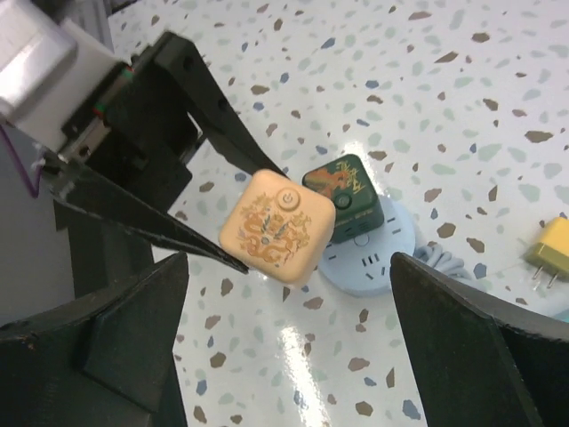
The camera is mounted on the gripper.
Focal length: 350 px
Operator: One statement says the plug is right of the image centre; another says it is left. Which should be accepted, the first or the second?
Robot: The first
Operator: Of the tan cube located at [277, 230] and the plug, how many sit further right in the photo than the plug: none or one?
Robot: None
Operator: Would an on-camera flash light the tan cube located at [277, 230] less strongly than the plug?
Robot: No
